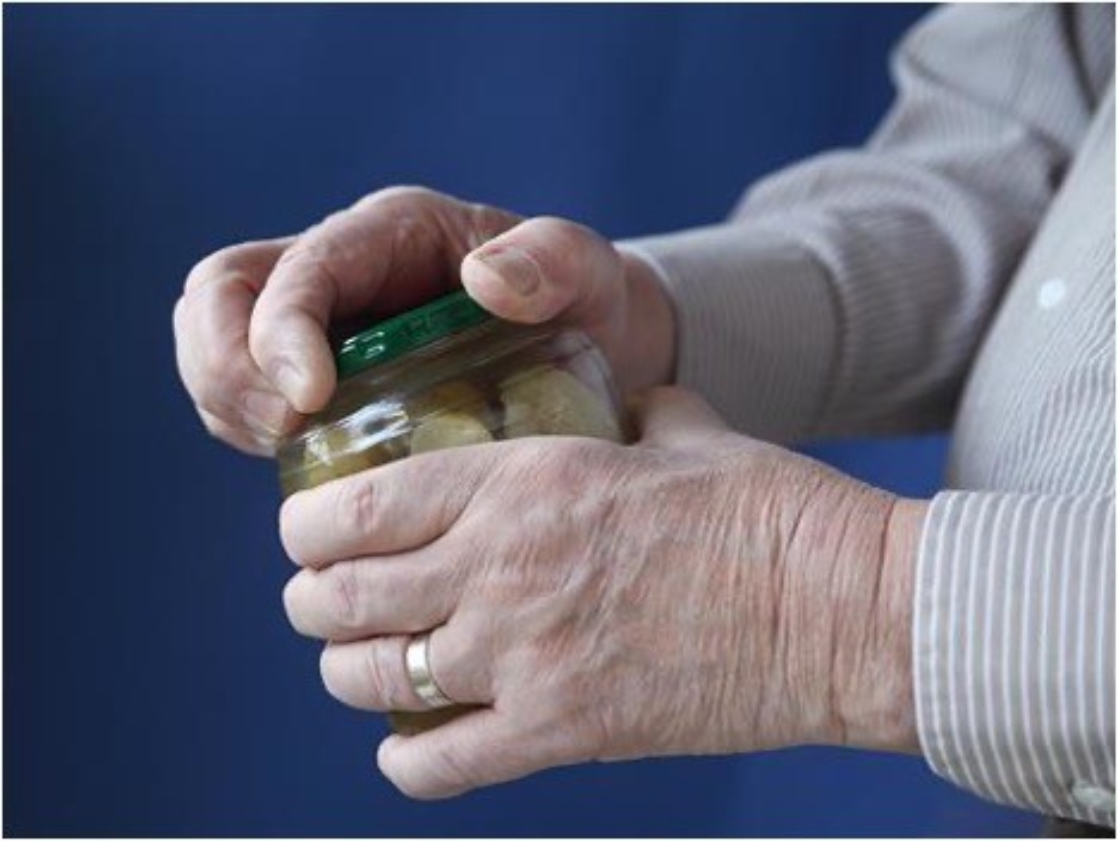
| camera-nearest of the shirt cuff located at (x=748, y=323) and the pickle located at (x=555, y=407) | pickle |
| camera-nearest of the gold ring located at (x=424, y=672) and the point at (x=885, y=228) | gold ring located at (x=424, y=672) |
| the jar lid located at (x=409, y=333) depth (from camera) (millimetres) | 673 |
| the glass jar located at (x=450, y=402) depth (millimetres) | 684 |
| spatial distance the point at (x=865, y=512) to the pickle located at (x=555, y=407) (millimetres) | 96 |
